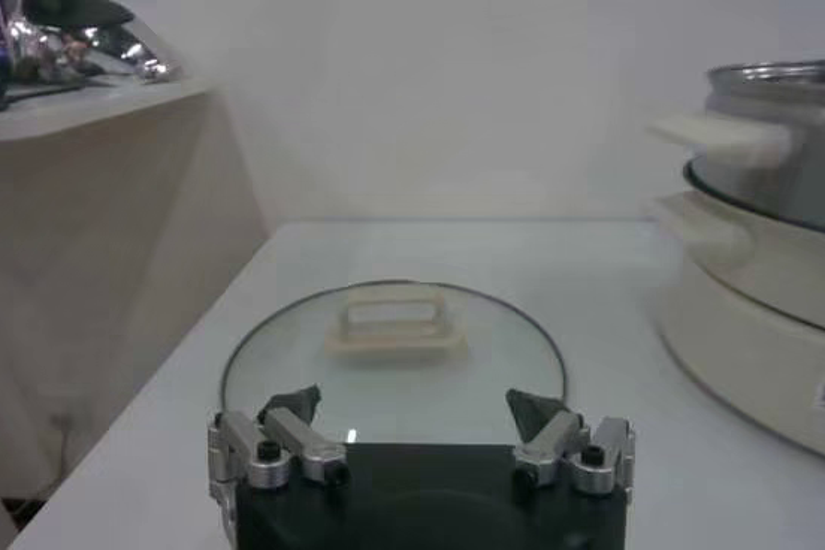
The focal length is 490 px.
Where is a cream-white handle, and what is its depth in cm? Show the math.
Position in the image: (749, 144)
Opposite edges: (649, 126), (790, 151)
Apparent size = sqrt((790 - 649)**2 + (151 - 126)**2) = 143 px
Actual size ~ 8.5 cm
Depth = focal length * actual size / apparent size = 490 * 8.5 / 143 = 29.1 cm
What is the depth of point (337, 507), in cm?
13.6
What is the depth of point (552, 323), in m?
0.470
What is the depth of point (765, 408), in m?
0.324
